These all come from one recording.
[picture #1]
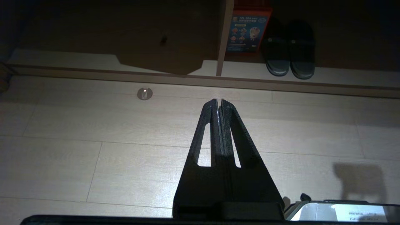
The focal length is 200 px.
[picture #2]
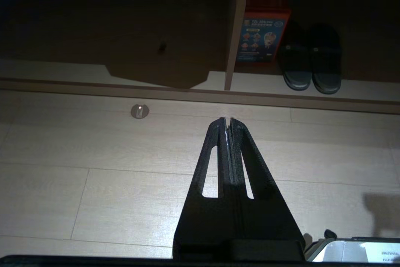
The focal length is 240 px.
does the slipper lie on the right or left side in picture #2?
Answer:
right
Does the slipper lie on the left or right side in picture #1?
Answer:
right
